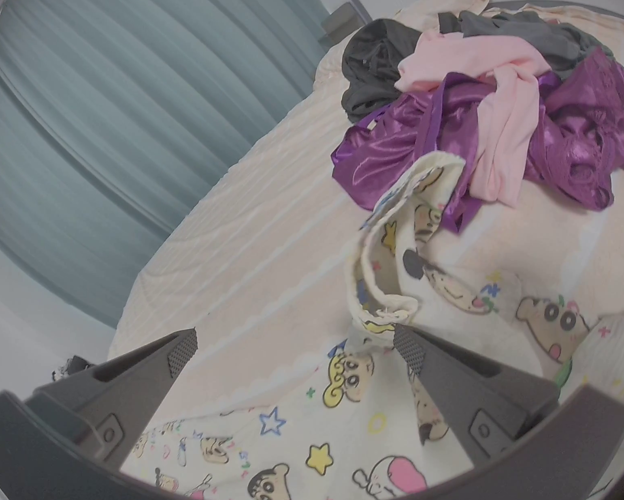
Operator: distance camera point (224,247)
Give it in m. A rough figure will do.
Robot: I'd estimate 0.41 m.
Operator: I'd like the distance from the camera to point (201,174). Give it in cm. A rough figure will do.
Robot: Approximately 111 cm.
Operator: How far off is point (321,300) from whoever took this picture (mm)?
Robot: It's roughly 201 mm from the lens.
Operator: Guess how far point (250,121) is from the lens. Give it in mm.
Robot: Around 1038 mm.
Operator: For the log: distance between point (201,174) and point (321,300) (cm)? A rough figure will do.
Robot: Around 124 cm, point to point.
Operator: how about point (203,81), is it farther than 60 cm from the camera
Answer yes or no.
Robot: yes
